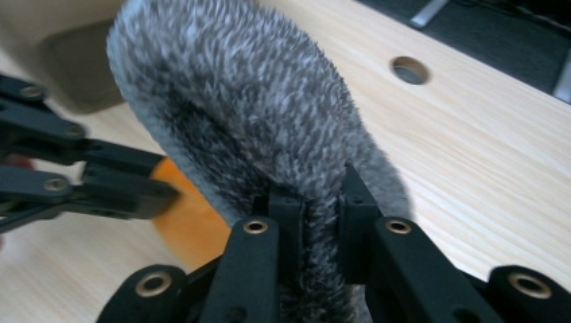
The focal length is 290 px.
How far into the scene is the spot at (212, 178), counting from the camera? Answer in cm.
8.9 cm.
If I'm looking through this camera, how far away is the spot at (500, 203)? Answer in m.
0.269 m.
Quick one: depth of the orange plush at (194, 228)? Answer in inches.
5.1 in.
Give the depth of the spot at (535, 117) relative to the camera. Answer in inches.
13.3 in.
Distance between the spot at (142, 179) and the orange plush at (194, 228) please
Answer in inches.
1.2 in.
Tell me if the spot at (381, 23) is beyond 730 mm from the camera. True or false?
False.
